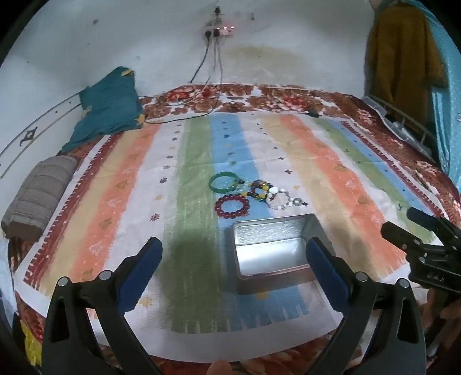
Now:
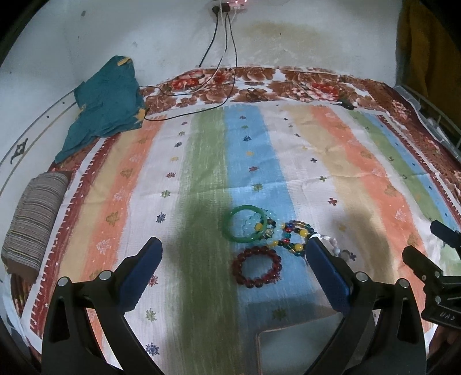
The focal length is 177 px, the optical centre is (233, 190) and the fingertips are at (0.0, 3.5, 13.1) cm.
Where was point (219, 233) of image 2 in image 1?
[205, 188]
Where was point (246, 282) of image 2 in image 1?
[224, 214]
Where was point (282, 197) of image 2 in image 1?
[250, 168]
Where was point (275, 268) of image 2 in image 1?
[244, 207]
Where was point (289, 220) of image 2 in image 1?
[254, 180]
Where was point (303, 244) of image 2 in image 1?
[265, 194]
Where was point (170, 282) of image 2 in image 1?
[168, 217]
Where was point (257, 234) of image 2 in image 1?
[231, 187]
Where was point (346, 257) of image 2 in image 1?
[298, 202]
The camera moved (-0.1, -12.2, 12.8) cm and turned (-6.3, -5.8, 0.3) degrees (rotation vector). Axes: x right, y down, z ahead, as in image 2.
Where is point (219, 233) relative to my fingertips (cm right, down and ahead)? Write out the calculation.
Match in image 1: (205, 188)
Lens distortion: small
Without the rotation = (205, 188) rotated by (6.3, 5.8, -0.3) degrees = (223, 169)
Shift in y = 169 - 233 = -64 px
Pixels from centre = 169 - 190 = -21 px
Depth = (focal length · move down - pixels from centre · move ahead) / shift = (177 · (-12.2) - (-21) · 12.8) / (-64) = (-2159.4 - (-268.8)) / (-64) = -1890.6 / (-64) = 29.5 cm
Right of the camera ≈ -2.5 cm
Down from the camera ≈ 7.3 cm
From the fingertips = (right, down, depth) - fingertips = (-2.5, 7.3, 29.5) - (0.0, 3.5, 13.1) = (-2.5, 3.8, 16.4) cm
Would closing now pinch that exact spot? no
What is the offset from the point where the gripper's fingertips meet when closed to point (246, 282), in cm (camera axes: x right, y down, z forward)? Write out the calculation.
Match in image 1: (224, 214)
Lens distortion: too large to triangulate
Estimated depth ≈ 23.1 cm
Right of the camera ≈ 1.9 cm
Down from the camera ≈ 13.2 cm
From the fingertips = (right, down, depth) - fingertips = (1.9, 13.2, 23.1) - (0.0, 3.5, 13.1) = (1.9, 9.7, 10.0) cm
Would closing now pinch that exact spot? no
